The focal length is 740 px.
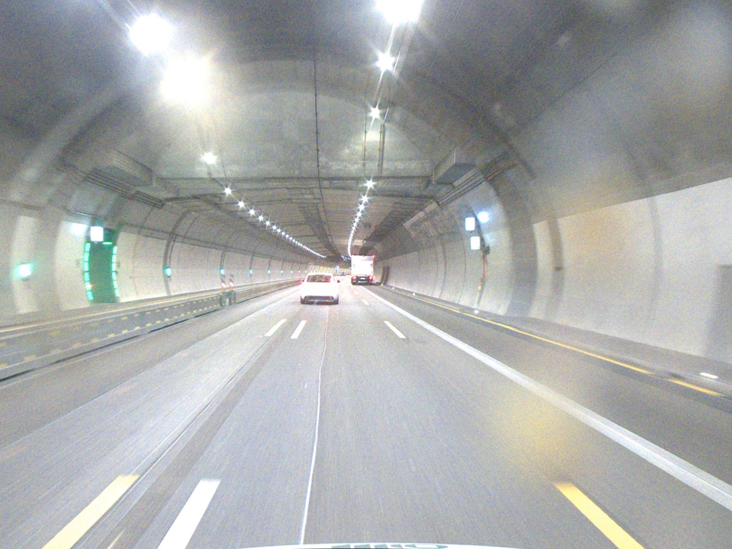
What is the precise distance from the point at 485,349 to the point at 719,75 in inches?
257

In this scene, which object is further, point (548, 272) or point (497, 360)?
point (548, 272)

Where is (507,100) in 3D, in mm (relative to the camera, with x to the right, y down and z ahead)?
(3775, -4422, 19753)

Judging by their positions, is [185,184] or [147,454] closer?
[147,454]

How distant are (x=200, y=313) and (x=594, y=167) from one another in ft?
44.1

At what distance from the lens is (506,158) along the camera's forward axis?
23.7 m

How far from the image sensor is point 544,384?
34.5ft

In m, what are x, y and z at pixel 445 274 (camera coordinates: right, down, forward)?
(4.50, 0.02, 41.79)

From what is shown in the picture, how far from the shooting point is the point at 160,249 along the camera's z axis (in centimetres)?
3963

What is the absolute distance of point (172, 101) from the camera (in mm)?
24868

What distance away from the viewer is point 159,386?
32.6 feet

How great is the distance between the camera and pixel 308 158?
2999 cm

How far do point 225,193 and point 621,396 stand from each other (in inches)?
1096

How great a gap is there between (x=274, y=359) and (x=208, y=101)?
15455mm

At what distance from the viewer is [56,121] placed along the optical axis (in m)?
21.0

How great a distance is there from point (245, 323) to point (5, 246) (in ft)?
25.2

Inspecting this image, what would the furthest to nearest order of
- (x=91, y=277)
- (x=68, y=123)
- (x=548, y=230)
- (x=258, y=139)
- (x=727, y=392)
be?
(x=91, y=277), (x=258, y=139), (x=548, y=230), (x=68, y=123), (x=727, y=392)

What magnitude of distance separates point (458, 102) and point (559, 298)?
21.2 ft

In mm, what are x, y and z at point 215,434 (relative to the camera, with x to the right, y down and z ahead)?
(-1414, 1434, 6907)

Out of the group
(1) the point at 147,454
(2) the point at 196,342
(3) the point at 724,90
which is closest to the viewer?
(1) the point at 147,454

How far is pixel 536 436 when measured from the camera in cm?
709

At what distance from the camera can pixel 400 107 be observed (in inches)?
1007
